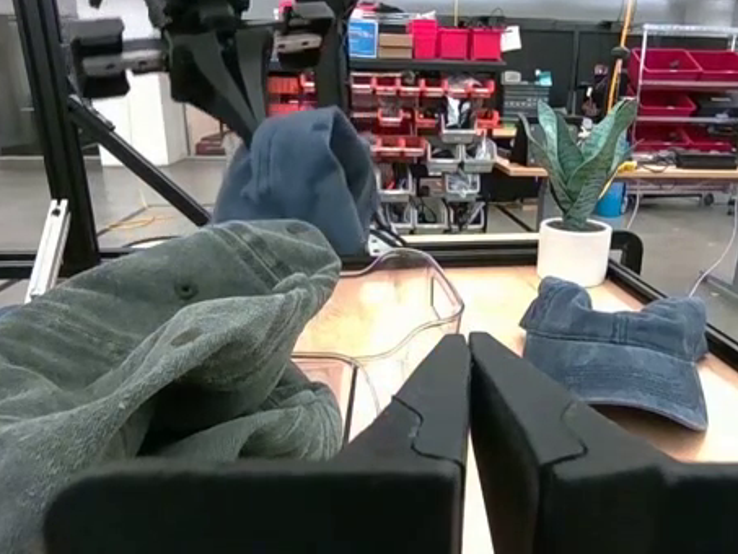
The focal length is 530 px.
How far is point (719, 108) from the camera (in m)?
3.543
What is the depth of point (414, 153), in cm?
227.7
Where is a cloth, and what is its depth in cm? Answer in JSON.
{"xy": [624, 356], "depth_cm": 42.7}
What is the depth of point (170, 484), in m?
0.035
